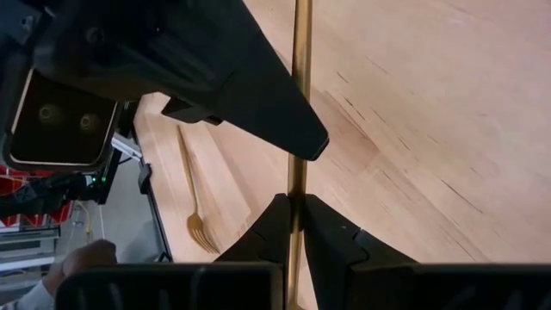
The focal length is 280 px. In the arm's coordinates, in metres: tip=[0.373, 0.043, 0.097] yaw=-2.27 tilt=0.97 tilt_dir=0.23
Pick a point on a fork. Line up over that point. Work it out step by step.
Fork: at (195, 227)
Going straight down, the gripper lands at: (411, 203)
Gap right in the image ≈ -0.262 m
Gap up in the image ≈ -0.032 m
Image right, in the arm's axes = (cos(yaw), sin(yaw)) = (cos(-2.27), sin(-2.27)) = (-0.644, -0.765)
Image up, in the arm's axes = (-sin(yaw), cos(yaw)) = (0.765, -0.644)
Move = gap right × image right + gap up × image up = -0.262 × (-0.644, -0.765) + (-0.032) × (0.765, -0.644) = (0.144, 0.221) m
Target = tip + move = (0.373, 0.043) + (0.144, 0.221) = (0.517, 0.264) m
Distance to move = √(0.144² + 0.221²) = 0.264 m
Lined up to begin with (within 0.02 m)? 0.264 ≥ 0.02, so no
